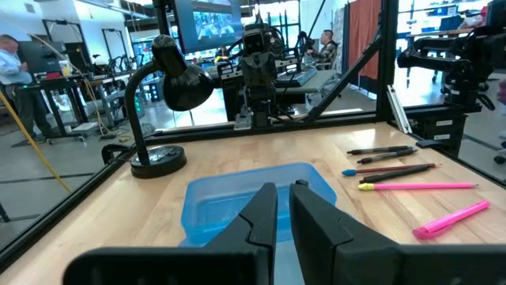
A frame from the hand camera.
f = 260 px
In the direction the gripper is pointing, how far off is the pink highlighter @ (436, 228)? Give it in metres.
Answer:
~0.169 metres
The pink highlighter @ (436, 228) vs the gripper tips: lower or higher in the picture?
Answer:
lower
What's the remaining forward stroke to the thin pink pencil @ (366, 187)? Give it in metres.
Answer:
~0.280 metres
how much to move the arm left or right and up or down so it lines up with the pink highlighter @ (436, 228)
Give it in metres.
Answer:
0.218 metres right, 0.151 metres down
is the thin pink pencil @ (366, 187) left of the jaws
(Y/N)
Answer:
N
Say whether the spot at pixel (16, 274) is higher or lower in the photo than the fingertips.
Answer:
lower
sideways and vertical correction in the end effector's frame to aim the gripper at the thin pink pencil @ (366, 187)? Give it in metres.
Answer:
0.174 metres right, 0.154 metres down
